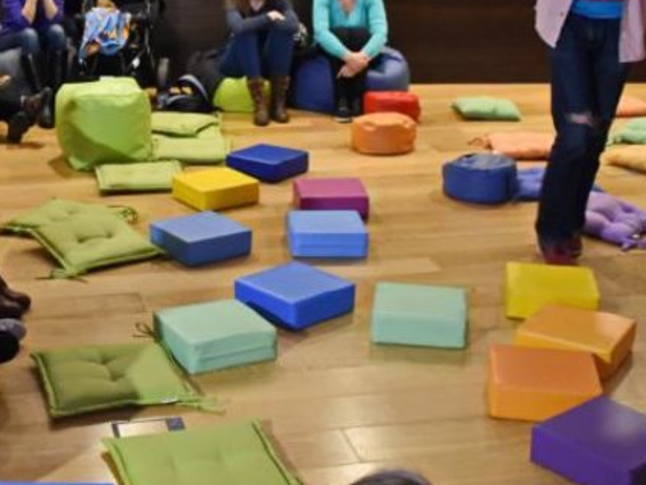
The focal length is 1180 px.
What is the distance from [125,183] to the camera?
5.16m

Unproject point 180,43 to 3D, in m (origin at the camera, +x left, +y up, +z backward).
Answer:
(0.92, 1.29, -7.54)

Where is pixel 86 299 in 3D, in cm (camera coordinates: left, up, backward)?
(80, -20, -396)

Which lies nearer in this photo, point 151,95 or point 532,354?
point 532,354

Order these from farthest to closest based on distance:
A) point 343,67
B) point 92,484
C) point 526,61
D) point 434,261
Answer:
point 526,61, point 343,67, point 434,261, point 92,484

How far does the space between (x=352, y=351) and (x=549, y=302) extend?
706 mm

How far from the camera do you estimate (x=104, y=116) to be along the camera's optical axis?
17.7ft

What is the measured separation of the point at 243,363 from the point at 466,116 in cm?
365

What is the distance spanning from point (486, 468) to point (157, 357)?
3.29 ft

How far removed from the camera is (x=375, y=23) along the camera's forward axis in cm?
689

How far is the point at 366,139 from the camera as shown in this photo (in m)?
5.92

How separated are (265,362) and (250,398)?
24cm

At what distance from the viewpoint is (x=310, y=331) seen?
3822 millimetres

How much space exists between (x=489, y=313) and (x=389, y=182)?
155cm

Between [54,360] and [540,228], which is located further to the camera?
[540,228]

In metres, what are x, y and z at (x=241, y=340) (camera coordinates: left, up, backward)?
(0.24, -0.29, -3.52)

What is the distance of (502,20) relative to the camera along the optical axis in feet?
25.9

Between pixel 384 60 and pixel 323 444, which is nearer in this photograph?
pixel 323 444

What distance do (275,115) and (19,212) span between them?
2.16m

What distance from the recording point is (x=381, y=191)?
5365 mm

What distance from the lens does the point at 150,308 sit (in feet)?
12.8

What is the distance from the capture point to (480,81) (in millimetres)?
7936

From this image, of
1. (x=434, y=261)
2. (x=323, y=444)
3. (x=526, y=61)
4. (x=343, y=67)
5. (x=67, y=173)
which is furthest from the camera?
(x=526, y=61)
